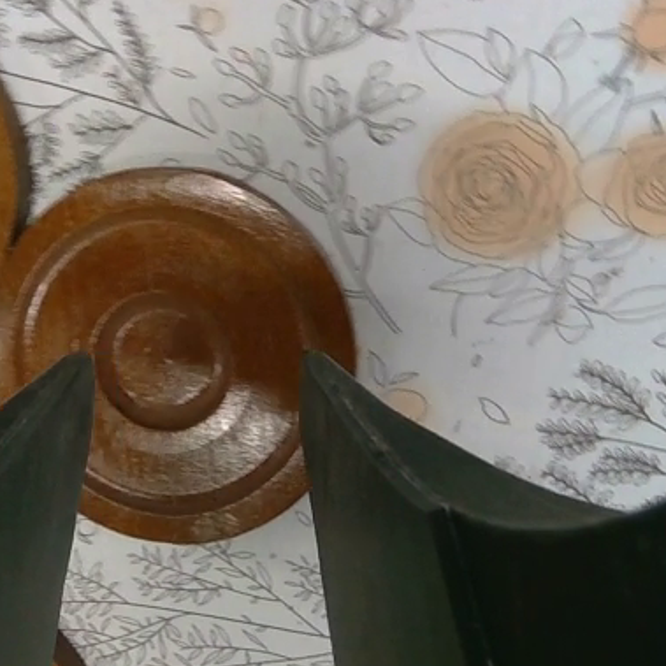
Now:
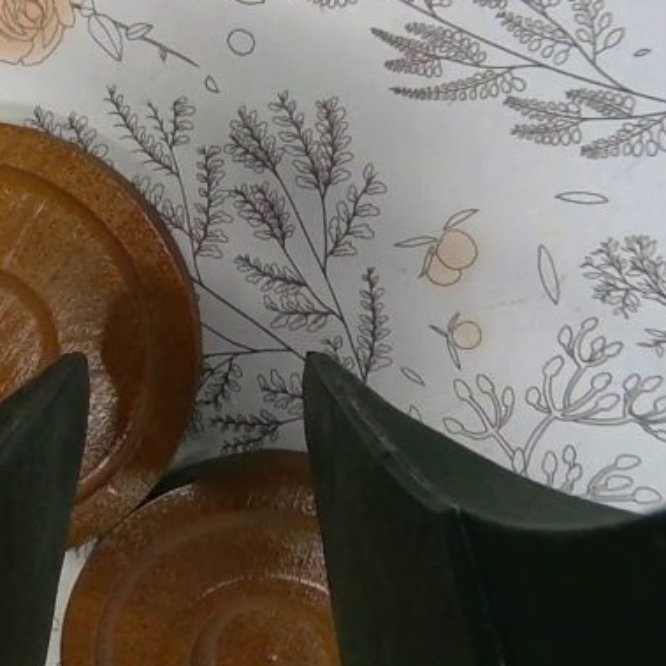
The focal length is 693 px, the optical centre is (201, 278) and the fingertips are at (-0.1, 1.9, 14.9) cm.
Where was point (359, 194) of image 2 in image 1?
out of view
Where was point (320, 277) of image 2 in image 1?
[81, 25]
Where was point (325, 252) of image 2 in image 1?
[78, 2]
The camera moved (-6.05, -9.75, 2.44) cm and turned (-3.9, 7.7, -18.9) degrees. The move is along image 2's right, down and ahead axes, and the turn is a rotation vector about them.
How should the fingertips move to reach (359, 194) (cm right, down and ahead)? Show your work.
Match in image 1: out of view, so can't triangulate
Depth ≈ 16.1 cm
Right of the camera = (x - centre x) · depth / focal length = (359 - 201) · 16.1 / 693 = 3.7 cm
Down from the camera = (y - centre y) · depth / focal length = (194 - 278) · 16.1 / 693 = -2.0 cm
Offset = (right, down, depth) - fingertips = (3.7, -2.0, 16.1) - (-0.1, 1.9, 14.9) = (3.8, -3.9, 1.2) cm
Between the fingers? no
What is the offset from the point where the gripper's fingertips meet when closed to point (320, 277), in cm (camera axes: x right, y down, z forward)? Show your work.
Match in image 1: (81, 25)
Lens distortion: small
With the camera's turn undone = (81, 25) rotated by (3.9, -7.7, 18.9) degrees = (82, -79)
Shift in y = -79 - 277 = -356 px
Pixels from centre = -79 - 278 = -357 px
Depth = (focal length · move down - pixels from centre · move ahead) / shift = (693 · (-9.75) - (-357) · 2.44) / (-356) = (-6756.75 - (-871.08)) / (-356) = -5885.67 / (-356) = 16.5 cm
Right of the camera = (x - centre x) · depth / focal length = (320 - 201) · 16.5 / 693 = 2.8 cm
Down from the camera = (y - centre y) · depth / focal length = (277 - 278) · 16.5 / 693 = 0.0 cm
Offset = (right, down, depth) - fingertips = (2.8, 0.0, 16.5) - (-0.1, 1.9, 14.9) = (2.9, -1.9, 1.6) cm
Between the fingers? no
